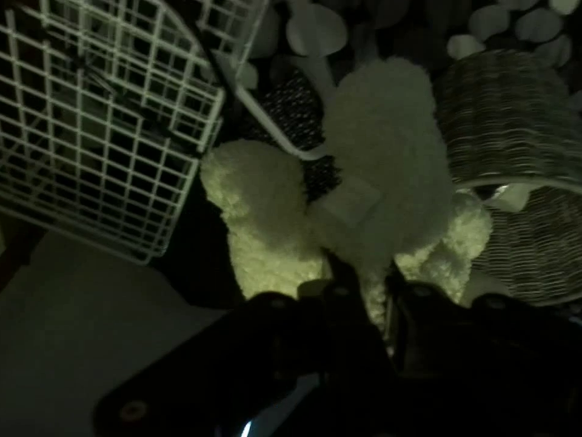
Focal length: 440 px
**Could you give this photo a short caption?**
Gripper over a fluffy pale object

**Depth of the surface at x=561, y=137 from the viewer?**
approximately 51.2 cm

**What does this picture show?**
In a dimly lit scene, a dark gripper reaches toward a fluffy pale object that sits between a white wire basket and a woven wicker item.

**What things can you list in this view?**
Fluffy pale object, white wire basket, woven wicker item, dark gripper

